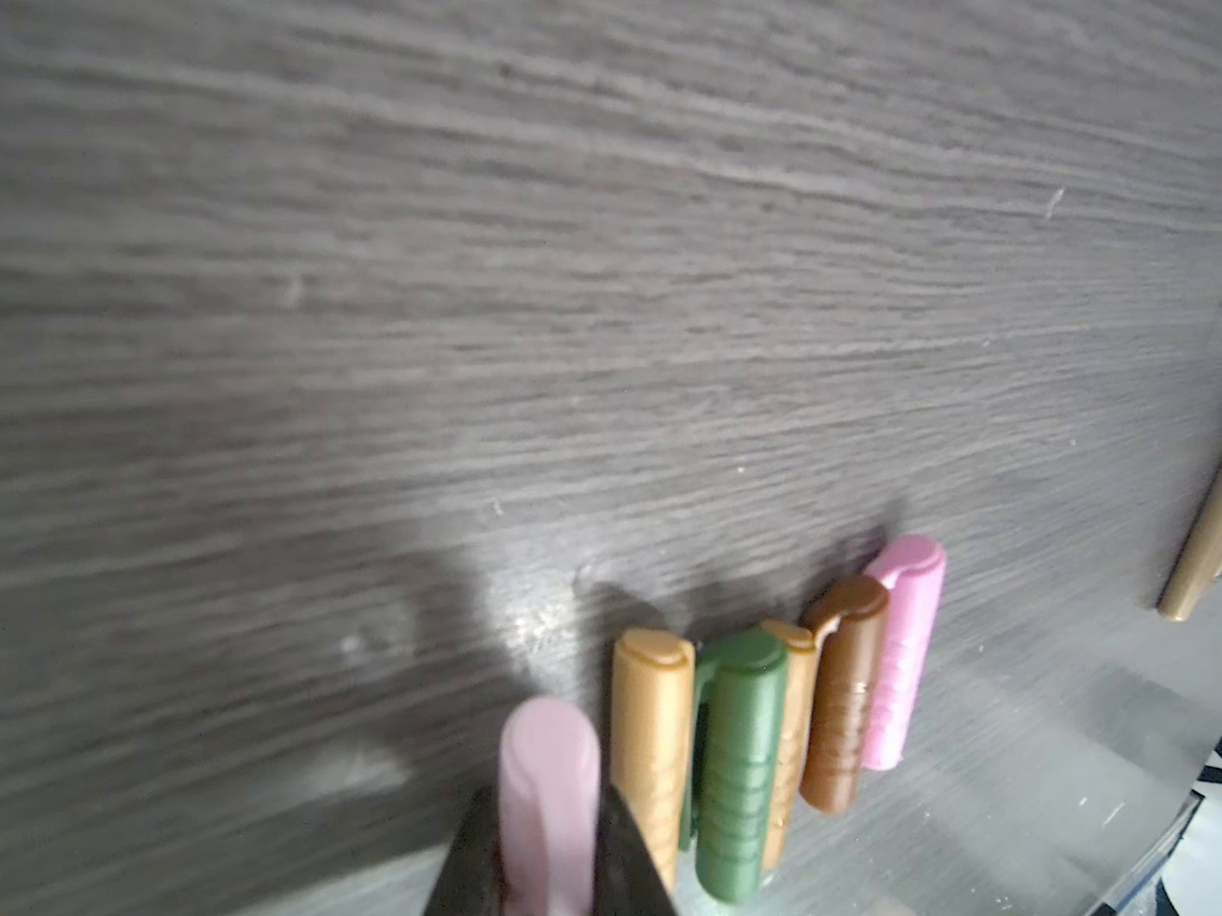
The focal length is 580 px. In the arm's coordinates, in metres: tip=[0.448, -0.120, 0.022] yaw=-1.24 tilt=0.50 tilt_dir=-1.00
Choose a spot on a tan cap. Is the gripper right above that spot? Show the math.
Tan cap: pixel (650, 716)
Going straight down, the gripper lands at: (516, 792)
Gap right in the picture ~ 0.019 m
Gap up in the picture ~ 0.016 m
Picture right, in the arm's axes = (cos(yaw), sin(yaw)) = (cos(-1.24), sin(-1.24)) = (0.325, -0.946)
Picture up, in the arm's axes = (-sin(yaw), cos(yaw)) = (0.946, 0.325)
Move = gap right * picture right + gap up * picture up = 0.019 * (0.325, -0.946) + 0.016 * (0.946, 0.325) = (0.021, -0.013) m
New position = tip + move = (0.448, -0.120) + (0.021, -0.013) = (0.469, -0.133) m
Distance to move = sqrt(0.021**2 + (-0.013)**2) = 0.025 m
Lined up (within 0.02 m)? 0.025 >= 0.02, so no
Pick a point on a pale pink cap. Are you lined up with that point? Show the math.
Pale pink cap: pixel (551, 770)
Going straight down, the gripper lands at: (516, 792)
Gap right in the picture ~ -0.006 m, after correcting for the viewing angle (in raw pixels, the point is right of the landing spot)
Gap up in the picture ~ 0.026 m
Picture right, in the arm's axes = (cos(yaw), sin(yaw)) = (cos(-1.24), sin(-1.24)) = (0.325, -0.946)
Picture up, in the arm's axes = (-sin(yaw), cos(yaw)) = (0.946, 0.325)
Move = gap right * picture right + gap up * picture up = -0.006 * (0.325, -0.946) + 0.026 * (0.946, 0.325) = (0.023, 0.014) m
New position = tip + move = (0.448, -0.120) + (0.023, 0.014) = (0.471, -0.106) m
Distance to move = sqrt(0.023**2 + 0.014**2) = 0.027 m
Lined up (within 0.02 m)? 0.027 >= 0.02, so no
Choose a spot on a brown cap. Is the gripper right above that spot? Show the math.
Brown cap: pixel (845, 699)
Going straight down, the gripper lands at: (516, 792)
Gap right in the picture ~ 0.074 m
Gap up in the picture ~ -0.002 m
Picture right, in the arm's axes = (cos(yaw), sin(yaw)) = (cos(-1.24), sin(-1.24)) = (0.325, -0.946)
Picture up, in the arm's axes = (-sin(yaw), cos(yaw)) = (0.946, 0.325)
Move = gap right * picture right + gap up * picture up = 0.074 * (0.325, -0.946) + (-0.002) * (0.946, 0.325) = (0.022, -0.071) m
New position = tip + move = (0.448, -0.120) + (0.022, -0.071) = (0.470, -0.191) m
Distance to move = sqrt(0.022**2 + (-0.071)**2) = 0.074 m
Lined up (within 0.02 m)? 0.074 >= 0.02, so no
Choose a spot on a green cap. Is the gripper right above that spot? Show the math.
Green cap: pixel (737, 762)
Going straight down, the gripper lands at: (516, 792)
Gap right in the picture ~ 0.039 m
Gap up in the picture ~ -0.001 m
Picture right, in the arm's axes = (cos(yaw), sin(yaw)) = (cos(-1.24), sin(-1.24)) = (0.325, -0.946)
Picture up, in the arm's axes = (-sin(yaw), cos(yaw)) = (0.946, 0.325)
Move = gap right * picture right + gap up * picture up = 0.039 * (0.325, -0.946) + (-0.001) * (0.946, 0.325) = (0.012, -0.037) m
New position = tip + move = (0.448, -0.120) + (0.012, -0.037) = (0.460, -0.157) m
Distance to move = sqrt(0.012**2 + (-0.037)**2) = 0.039 m
Lined up (within 0.02 m)? 0.039 >= 0.02, so no
